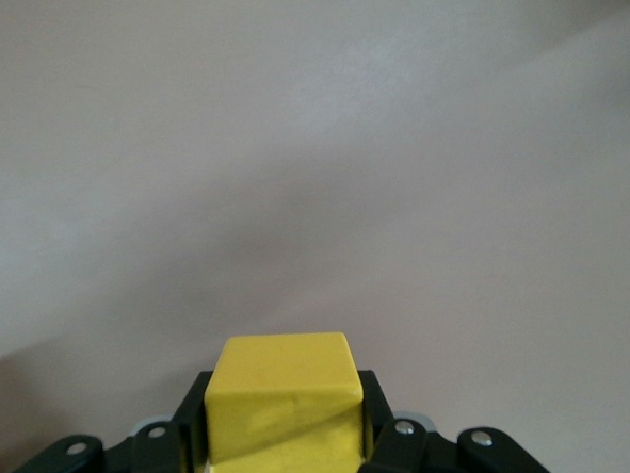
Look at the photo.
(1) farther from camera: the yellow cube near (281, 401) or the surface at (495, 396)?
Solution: the surface at (495, 396)
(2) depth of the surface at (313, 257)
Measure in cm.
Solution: Maybe 47.1 cm.
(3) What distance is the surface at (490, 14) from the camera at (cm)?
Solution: Looks like 40.9 cm.
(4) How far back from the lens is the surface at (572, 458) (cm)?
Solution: Around 54.2 cm.
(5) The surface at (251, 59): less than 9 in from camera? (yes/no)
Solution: No
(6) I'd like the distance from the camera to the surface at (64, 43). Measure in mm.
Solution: It's about 413 mm away.
